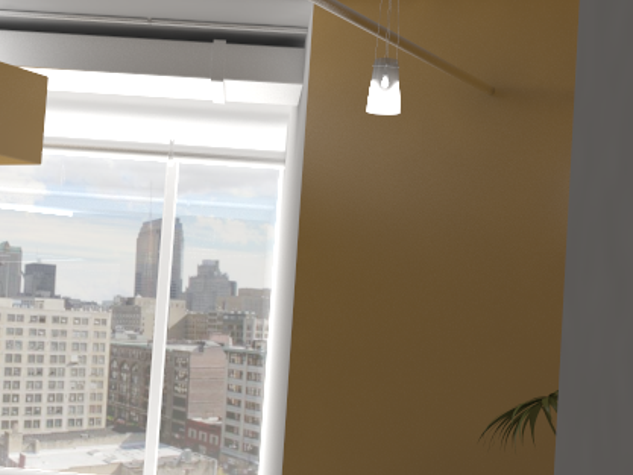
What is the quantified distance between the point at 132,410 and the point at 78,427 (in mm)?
749

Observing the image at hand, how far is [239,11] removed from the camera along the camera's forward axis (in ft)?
33.4

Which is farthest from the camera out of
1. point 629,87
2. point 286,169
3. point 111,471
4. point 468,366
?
point 111,471

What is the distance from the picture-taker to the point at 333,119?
9565 millimetres

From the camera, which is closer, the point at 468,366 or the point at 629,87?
the point at 629,87

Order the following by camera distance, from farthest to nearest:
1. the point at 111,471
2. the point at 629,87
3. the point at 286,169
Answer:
the point at 111,471, the point at 286,169, the point at 629,87

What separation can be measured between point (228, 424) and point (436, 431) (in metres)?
8.78

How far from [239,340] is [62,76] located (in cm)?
711

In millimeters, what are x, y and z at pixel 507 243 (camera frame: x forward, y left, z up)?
(8908, -1222, -39)

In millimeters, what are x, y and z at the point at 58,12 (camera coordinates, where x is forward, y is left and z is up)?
(10486, 2034, 1778)

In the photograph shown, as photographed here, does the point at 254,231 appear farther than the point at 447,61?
Yes

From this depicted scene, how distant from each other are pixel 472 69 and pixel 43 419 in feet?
33.0

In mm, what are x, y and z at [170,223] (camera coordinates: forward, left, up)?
(17584, 1911, 180)

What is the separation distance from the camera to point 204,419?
57.3 feet

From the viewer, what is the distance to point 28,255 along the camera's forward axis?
17.5m

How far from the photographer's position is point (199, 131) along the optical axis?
53.5 ft

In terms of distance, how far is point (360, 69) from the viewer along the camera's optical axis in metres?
9.51

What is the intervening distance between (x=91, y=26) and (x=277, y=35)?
1.52 metres

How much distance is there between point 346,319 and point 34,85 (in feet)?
10.2

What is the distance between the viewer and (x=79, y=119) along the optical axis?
15.9 meters

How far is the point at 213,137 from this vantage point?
54.8 ft

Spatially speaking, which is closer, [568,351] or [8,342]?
[568,351]

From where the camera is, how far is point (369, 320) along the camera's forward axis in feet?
30.5
